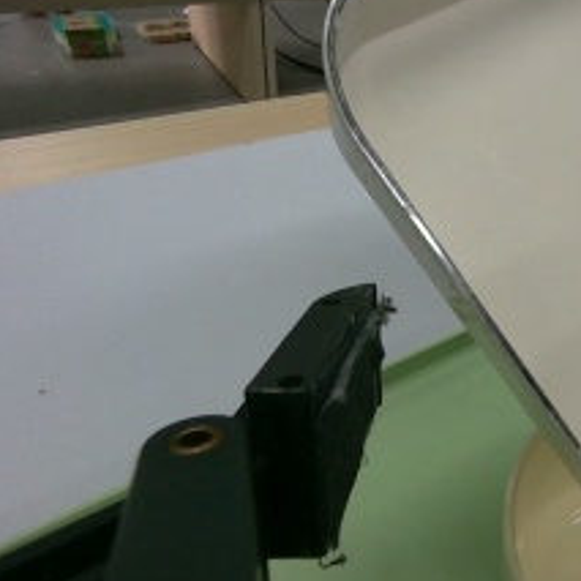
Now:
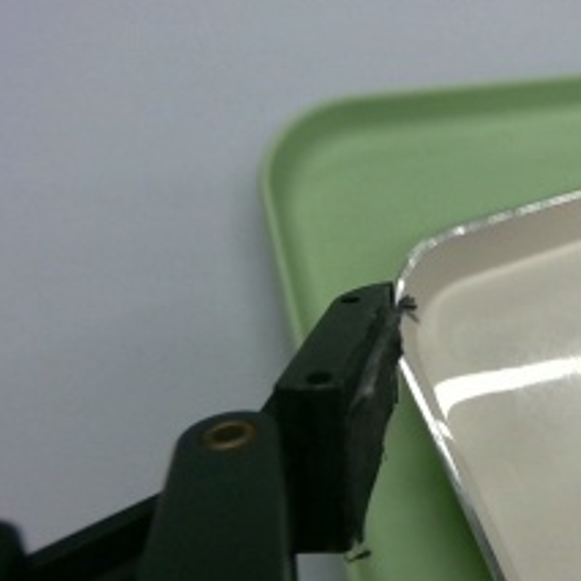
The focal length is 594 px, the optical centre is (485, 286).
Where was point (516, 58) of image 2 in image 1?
[113, 477]
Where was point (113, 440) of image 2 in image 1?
out of view
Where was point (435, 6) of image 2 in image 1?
[29, 444]
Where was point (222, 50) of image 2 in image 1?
out of view
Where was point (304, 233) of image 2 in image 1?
out of view
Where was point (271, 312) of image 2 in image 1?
out of view
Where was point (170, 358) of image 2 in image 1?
out of view
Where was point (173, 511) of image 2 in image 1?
on the gripper
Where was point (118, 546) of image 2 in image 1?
on the gripper
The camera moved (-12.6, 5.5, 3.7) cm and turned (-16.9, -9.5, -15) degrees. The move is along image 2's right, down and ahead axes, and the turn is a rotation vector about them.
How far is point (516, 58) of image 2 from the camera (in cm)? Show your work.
In image 1: (113, 477)
Lens distortion: small
Corrected for the turn = (113, 477) rotated by (16.9, 9.5, 15) degrees = (235, 211)
Shift in x = 235 - 516 = -281 px
Pixels from centre = 235 - 485 = -250 px
Depth = (focal length × move right - pixels from centre × move ahead) / shift = (594 × (-12.6) - (-250) × 3.7) / (-281) = (-7484.4 - (-925)) / (-281) = -6559.4 / (-281) = 23.3 cm
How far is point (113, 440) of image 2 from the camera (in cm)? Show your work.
In image 1: out of view, so can't triangulate
Depth ≈ 14.2 cm
